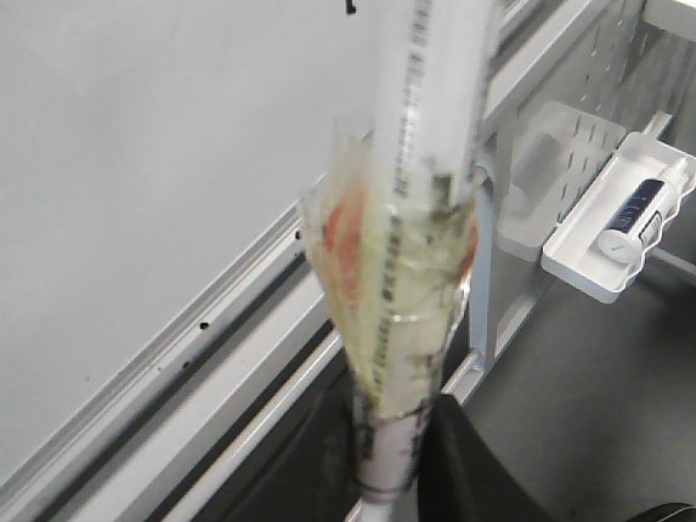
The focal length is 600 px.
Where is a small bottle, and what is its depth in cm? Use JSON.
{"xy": [633, 227], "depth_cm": 58.6}
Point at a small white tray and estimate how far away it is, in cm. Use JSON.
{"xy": [573, 257], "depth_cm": 60.1}
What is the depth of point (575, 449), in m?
0.949
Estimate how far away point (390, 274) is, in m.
0.080
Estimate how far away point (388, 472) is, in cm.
10.1
